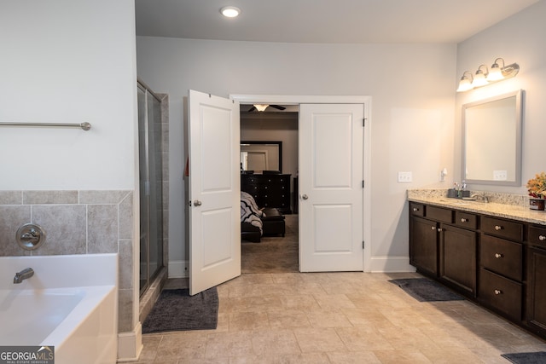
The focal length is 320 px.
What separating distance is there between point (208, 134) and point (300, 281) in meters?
1.85

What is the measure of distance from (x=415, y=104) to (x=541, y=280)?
2289 millimetres

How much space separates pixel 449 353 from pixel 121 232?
7.50 ft

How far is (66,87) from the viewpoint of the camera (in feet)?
6.66

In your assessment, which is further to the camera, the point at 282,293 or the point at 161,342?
the point at 282,293

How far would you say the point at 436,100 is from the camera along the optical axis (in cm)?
383

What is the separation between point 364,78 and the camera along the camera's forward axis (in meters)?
3.78

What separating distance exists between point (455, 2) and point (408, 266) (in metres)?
2.79

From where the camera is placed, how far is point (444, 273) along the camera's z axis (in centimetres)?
319

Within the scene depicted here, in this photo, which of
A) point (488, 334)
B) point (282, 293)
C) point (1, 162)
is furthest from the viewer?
point (282, 293)

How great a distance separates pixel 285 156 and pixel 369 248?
17.0ft

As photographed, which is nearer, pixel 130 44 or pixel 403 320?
pixel 130 44

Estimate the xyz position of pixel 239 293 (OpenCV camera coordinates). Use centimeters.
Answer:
(-33, 109, 314)

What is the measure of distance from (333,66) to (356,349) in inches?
116

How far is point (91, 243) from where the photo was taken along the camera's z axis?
80.8 inches

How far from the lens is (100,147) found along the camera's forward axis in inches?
81.4

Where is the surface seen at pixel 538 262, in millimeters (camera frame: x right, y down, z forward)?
(1800, 543, 2176)

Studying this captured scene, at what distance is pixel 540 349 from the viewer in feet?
7.02

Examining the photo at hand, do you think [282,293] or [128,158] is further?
[282,293]

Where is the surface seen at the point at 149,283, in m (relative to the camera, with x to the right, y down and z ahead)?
(-1.15, 0.95, 3.00)

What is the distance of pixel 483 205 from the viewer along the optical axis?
3008 mm

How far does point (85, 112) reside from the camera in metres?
2.05

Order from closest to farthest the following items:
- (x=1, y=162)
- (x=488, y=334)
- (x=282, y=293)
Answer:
(x=1, y=162), (x=488, y=334), (x=282, y=293)
